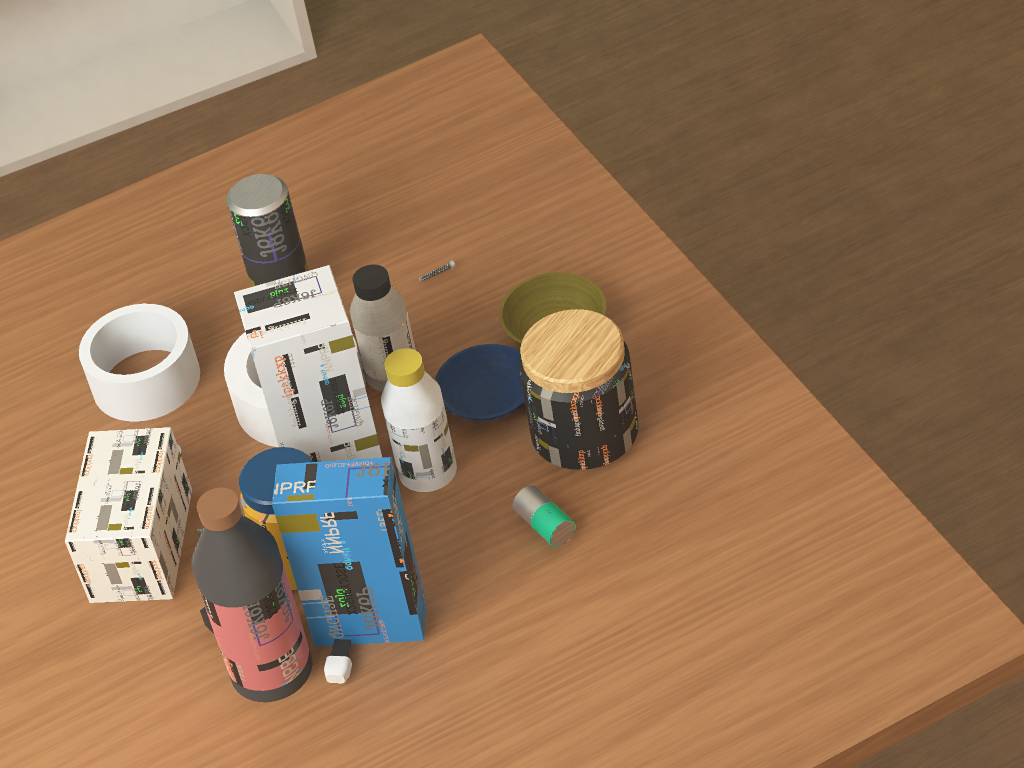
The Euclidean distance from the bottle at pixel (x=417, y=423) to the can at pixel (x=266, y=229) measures 0.25 meters.
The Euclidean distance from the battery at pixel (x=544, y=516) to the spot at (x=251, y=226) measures 0.37 meters.
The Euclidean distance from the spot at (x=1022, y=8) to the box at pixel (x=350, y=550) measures 2.14 meters.
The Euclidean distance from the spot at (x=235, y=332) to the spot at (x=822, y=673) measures 0.64 meters.
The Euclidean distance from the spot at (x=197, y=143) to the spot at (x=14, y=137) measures 0.29 meters.
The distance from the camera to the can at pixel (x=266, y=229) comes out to 2.02 meters.
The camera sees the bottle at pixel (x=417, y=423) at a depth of 1.88 meters.
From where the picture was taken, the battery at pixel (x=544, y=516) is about 1.88 meters away.
